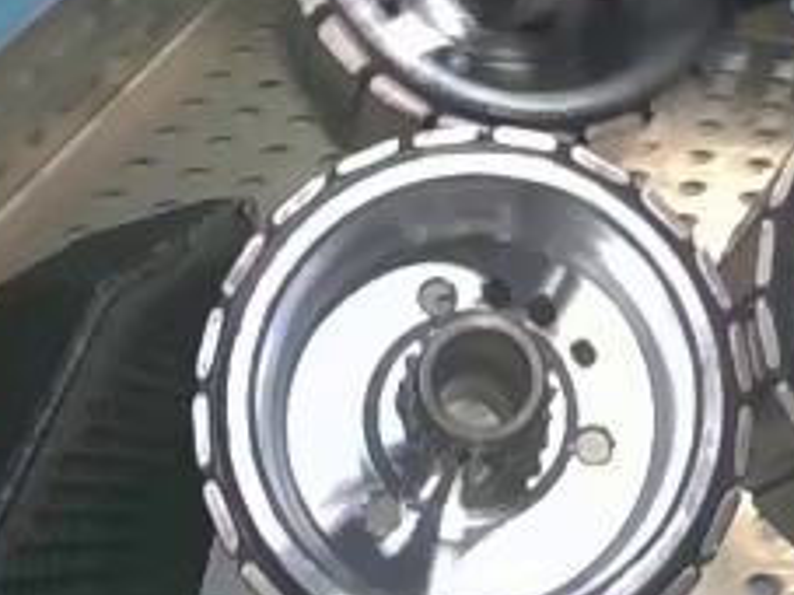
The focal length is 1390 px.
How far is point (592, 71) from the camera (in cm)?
11.6
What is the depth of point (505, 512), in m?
0.087
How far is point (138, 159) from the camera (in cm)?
32.2
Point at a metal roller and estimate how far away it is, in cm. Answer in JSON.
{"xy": [470, 411], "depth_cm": 8.9}
